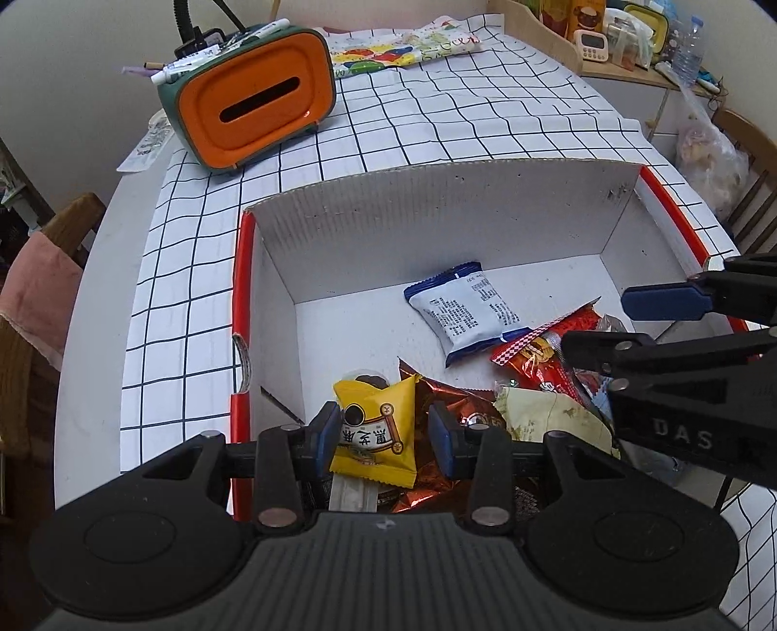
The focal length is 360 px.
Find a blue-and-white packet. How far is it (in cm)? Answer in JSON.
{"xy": [465, 316], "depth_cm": 24.6}
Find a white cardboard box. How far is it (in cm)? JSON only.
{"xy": [437, 218], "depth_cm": 23.6}
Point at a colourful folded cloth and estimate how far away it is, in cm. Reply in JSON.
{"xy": [402, 46], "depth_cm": 52.5}
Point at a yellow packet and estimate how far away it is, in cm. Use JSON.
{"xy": [376, 431], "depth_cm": 17.0}
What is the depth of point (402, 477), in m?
0.162
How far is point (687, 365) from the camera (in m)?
0.081
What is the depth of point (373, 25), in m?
0.609
